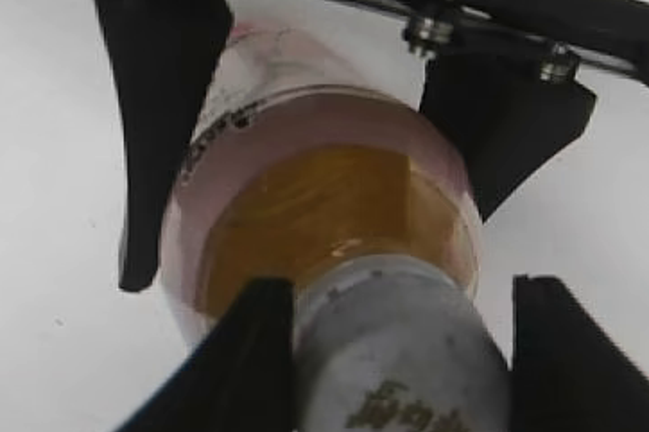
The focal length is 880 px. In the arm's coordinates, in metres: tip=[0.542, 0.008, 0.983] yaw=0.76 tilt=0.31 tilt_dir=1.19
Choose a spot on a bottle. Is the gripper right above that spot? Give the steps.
Bottle: at (316, 181)
Going straight down, the gripper lands at: (406, 351)
Offset right in the image ≈ -0.007 m
Offset up in the image ≈ 0.016 m
Image right, in the arm's axes = (cos(yaw), sin(yaw)) = (cos(0.76), sin(0.76)) = (0.725, 0.689)
Image up, in the arm's axes = (-sin(yaw), cos(yaw)) = (-0.689, 0.725)
Move = offset right × image right + offset up × image up = -0.007 × (0.725, 0.689) + 0.016 × (-0.689, 0.725) = (-0.016, 0.007) m
New position = tip + move = (0.542, 0.008) + (-0.016, 0.007) = (0.526, 0.015) m
Length of the move = √((-0.016)² + 0.007²) = 0.017 m
Lined up (within 0.02 m)? 0.017 < 0.02, so yes
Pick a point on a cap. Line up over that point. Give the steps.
Cap: at (400, 368)
Going straight down, the gripper lands at: (406, 351)
Offset right in the image ≈ -0.005 m
Offset up in the image ≈ 0.005 m
Image right, in the arm's axes = (cos(yaw), sin(yaw)) = (cos(0.76), sin(0.76)) = (0.725, 0.689)
Image up, in the arm's axes = (-sin(yaw), cos(yaw)) = (-0.689, 0.725)
Move = offset right × image right + offset up × image up = -0.005 × (0.725, 0.689) + 0.005 × (-0.689, 0.725) = (-0.007, 0.000) m
New position = tip + move = (0.542, 0.008) + (-0.007, 0.000) = (0.535, 0.008) m
Length of the move = √((-0.007)² + 0.000²) = 0.007 m
Lined up to begin with (within 0.02 m)? 0.007 < 0.02, so yes
